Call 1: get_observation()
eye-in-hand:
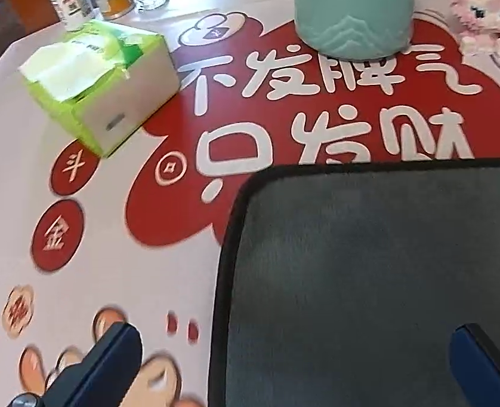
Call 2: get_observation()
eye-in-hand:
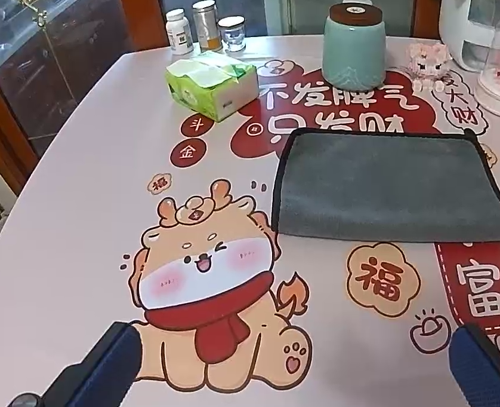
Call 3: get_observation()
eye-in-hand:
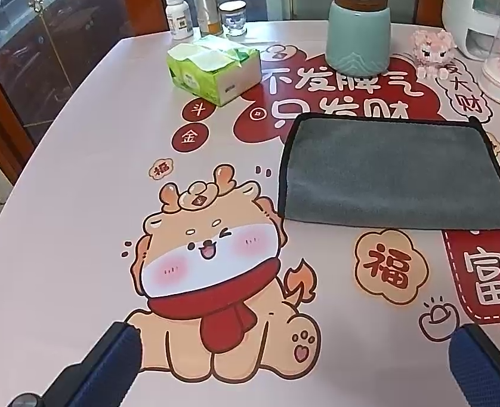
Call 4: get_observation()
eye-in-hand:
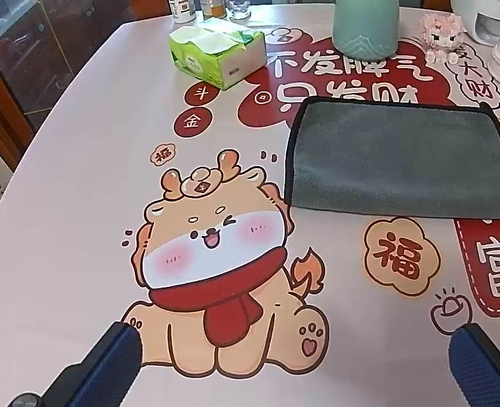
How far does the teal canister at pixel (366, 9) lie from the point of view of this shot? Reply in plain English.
Approximately 19.0 inches.
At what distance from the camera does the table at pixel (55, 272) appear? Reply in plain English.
About 15.8 inches.
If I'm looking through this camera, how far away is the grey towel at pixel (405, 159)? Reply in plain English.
Roughly 16.2 inches.
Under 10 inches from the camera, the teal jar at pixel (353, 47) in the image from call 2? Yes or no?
No.
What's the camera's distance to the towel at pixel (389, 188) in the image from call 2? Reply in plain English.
Estimated at 17.2 inches.
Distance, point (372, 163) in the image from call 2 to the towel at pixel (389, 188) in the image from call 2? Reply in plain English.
That's roughly 1.9 inches.
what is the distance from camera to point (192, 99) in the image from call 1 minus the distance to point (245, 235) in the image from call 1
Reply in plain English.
3.7 inches more distance.
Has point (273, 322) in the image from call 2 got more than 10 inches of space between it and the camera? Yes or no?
Yes.
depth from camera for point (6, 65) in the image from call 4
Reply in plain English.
Close to 39.3 inches.
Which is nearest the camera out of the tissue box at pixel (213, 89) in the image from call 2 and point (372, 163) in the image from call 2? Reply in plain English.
Point (372, 163) in the image from call 2 is closer.
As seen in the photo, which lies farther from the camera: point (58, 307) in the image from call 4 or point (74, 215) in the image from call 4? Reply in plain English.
Probably point (74, 215) in the image from call 4.
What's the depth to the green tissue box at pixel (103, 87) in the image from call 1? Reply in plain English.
10.2 inches from the camera.
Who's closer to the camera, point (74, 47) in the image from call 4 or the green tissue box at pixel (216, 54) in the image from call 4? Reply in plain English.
The green tissue box at pixel (216, 54) in the image from call 4, it seems.
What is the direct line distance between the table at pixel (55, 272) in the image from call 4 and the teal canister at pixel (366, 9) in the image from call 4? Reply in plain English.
I'd say 22.1 inches.
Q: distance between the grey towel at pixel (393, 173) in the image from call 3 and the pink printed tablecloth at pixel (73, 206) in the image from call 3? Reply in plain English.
Estimated: 17.2 inches.
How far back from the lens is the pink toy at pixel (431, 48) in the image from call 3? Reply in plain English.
Roughly 20.9 inches from the viewpoint.
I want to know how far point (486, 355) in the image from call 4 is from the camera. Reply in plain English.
The camera is 3.1 inches from point (486, 355) in the image from call 4.
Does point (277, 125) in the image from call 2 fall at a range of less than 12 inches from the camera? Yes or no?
No.
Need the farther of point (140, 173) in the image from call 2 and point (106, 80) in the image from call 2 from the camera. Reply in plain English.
Point (106, 80) in the image from call 2, by depth.
